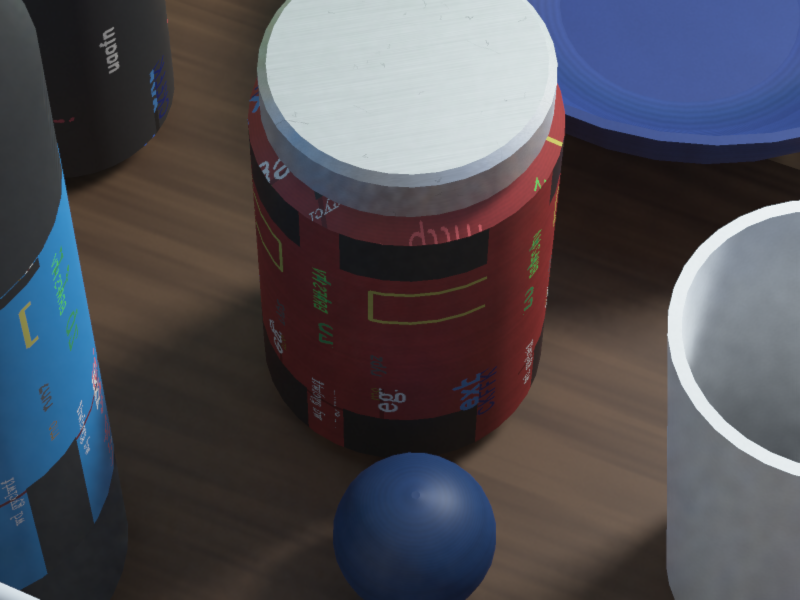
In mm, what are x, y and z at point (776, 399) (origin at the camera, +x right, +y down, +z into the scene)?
(91, 24, 575)

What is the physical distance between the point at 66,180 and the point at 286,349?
10.6 centimetres

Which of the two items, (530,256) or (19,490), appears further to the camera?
(530,256)

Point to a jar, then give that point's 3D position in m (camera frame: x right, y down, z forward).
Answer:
[405,214], at (0.001, -0.019, 0.519)

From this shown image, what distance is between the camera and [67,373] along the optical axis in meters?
0.501

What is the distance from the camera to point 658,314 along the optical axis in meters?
0.636

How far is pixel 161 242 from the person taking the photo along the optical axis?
0.647 metres

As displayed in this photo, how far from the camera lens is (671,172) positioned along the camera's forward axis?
0.662m

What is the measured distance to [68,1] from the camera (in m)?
0.593

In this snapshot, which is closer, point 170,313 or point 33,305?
point 33,305

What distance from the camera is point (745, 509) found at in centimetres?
51.0

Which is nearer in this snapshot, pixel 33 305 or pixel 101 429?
pixel 33 305

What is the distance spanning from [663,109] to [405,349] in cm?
14.6

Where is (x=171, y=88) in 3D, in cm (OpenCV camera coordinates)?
(-6.4, -5.9, 66.3)

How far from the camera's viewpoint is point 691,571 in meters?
0.561

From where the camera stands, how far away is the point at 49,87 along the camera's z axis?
0.619 m

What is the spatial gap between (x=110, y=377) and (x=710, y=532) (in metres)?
0.175

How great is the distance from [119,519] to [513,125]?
0.145 metres
